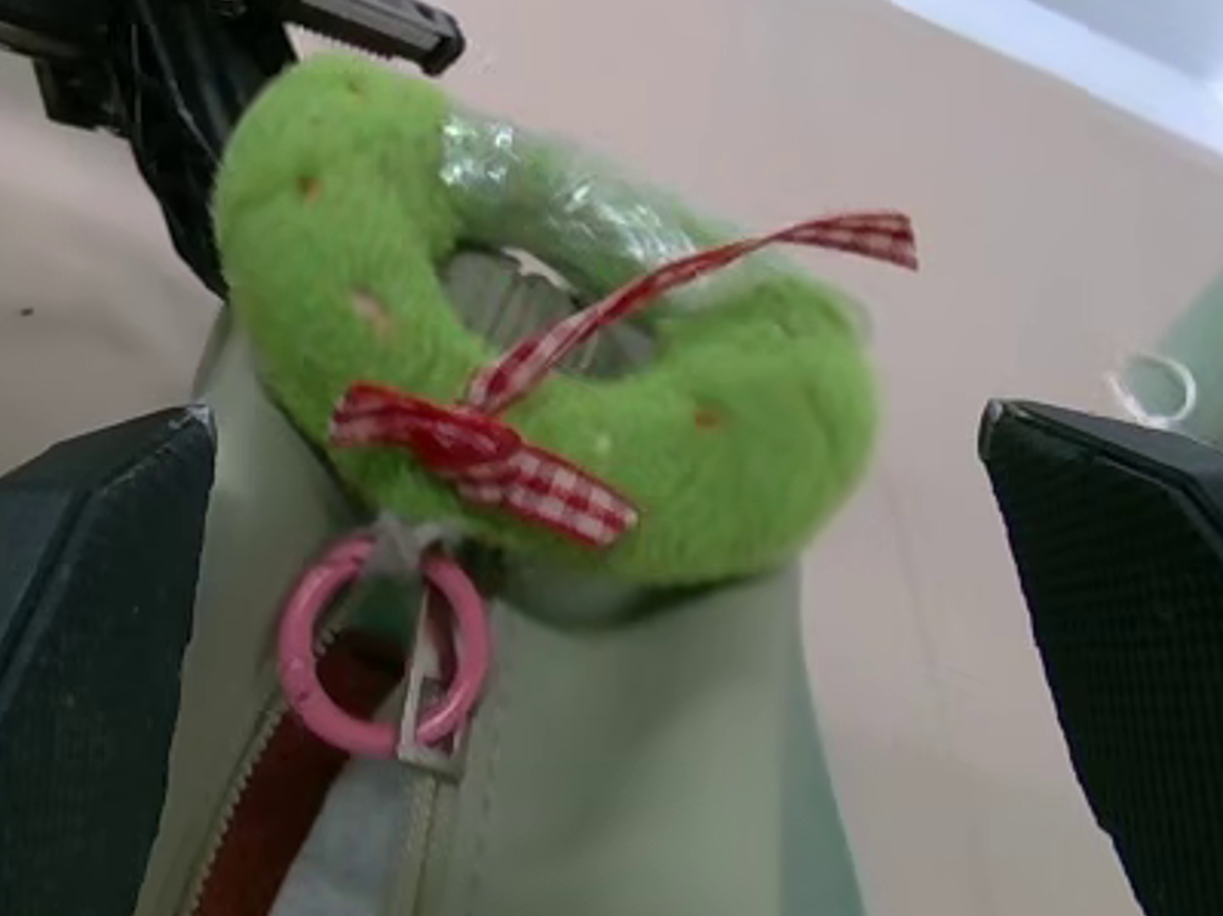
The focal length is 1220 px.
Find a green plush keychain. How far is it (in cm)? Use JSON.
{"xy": [694, 470], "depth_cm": 14.7}
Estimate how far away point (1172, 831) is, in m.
0.08
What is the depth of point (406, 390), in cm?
14.5
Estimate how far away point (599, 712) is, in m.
0.14
